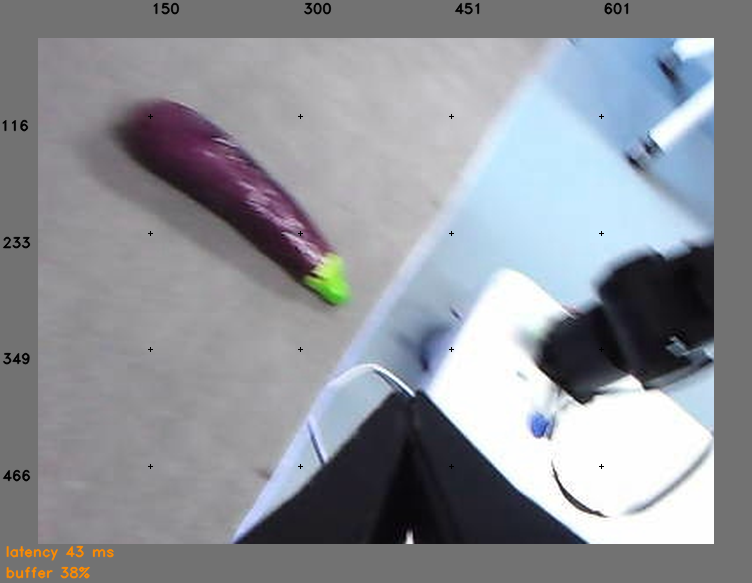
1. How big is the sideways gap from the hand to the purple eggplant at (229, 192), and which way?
4.3 inches left
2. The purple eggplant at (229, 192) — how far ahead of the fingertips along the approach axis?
approximately 14.3 inches
